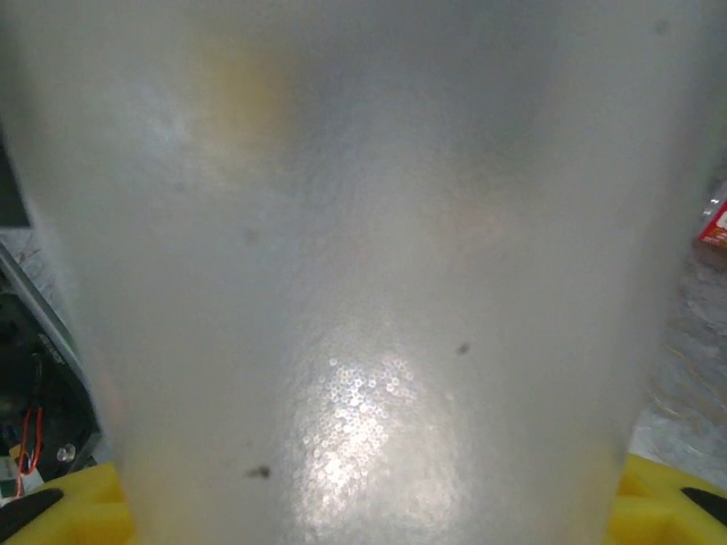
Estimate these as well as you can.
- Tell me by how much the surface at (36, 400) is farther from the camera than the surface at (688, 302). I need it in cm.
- 16.4 centimeters
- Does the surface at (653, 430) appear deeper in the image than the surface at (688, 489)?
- yes
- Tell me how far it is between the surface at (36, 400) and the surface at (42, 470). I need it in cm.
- 5.7 centimeters
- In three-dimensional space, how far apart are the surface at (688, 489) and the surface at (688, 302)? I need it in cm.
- 18.0 centimeters
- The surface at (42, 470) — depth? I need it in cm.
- 35.3 centimeters
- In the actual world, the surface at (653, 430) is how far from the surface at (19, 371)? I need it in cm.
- 44.8 centimeters
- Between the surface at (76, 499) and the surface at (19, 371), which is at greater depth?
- the surface at (19, 371)
